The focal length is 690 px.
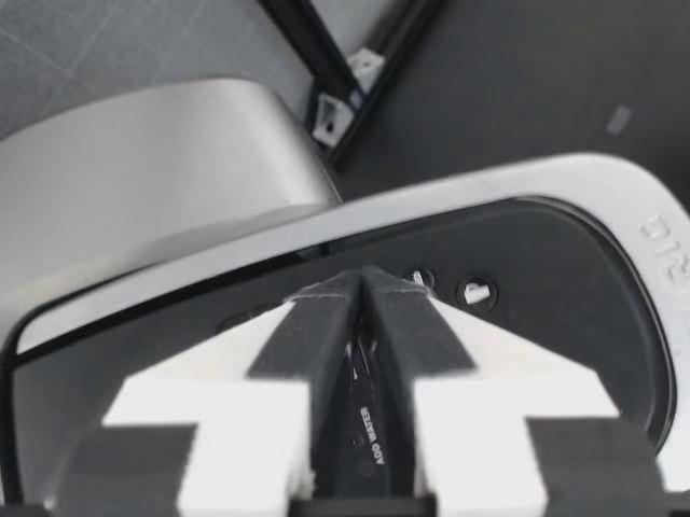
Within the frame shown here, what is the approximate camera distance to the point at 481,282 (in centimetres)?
17.7

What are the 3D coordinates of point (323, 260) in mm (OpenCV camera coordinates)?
(-11, 2, 184)

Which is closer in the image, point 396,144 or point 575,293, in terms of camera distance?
point 575,293

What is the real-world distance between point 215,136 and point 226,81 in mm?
20

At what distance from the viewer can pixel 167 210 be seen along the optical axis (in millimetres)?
210

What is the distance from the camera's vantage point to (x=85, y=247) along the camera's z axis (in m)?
0.206

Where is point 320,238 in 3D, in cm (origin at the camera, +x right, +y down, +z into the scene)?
(-1.2, -0.4, 18.7)

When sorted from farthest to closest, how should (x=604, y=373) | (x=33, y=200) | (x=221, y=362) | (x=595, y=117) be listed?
(x=595, y=117), (x=33, y=200), (x=604, y=373), (x=221, y=362)

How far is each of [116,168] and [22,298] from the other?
49 millimetres

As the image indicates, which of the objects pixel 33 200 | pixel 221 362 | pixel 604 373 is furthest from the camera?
pixel 33 200

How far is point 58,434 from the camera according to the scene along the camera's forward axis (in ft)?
0.617

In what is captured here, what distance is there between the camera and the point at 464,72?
487mm

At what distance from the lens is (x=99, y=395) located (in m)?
0.188

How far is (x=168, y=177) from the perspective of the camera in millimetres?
215

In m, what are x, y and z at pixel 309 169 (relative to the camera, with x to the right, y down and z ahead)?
(-0.018, -0.027, 0.222)

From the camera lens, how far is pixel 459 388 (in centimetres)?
6.7

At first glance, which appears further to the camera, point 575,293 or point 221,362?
point 575,293

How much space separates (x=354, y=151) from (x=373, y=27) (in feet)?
0.284

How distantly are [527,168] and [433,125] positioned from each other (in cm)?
30.9

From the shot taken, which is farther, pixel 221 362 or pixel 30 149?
pixel 30 149

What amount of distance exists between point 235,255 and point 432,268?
0.054 m

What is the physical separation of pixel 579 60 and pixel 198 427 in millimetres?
459

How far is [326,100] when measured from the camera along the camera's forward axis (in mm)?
456
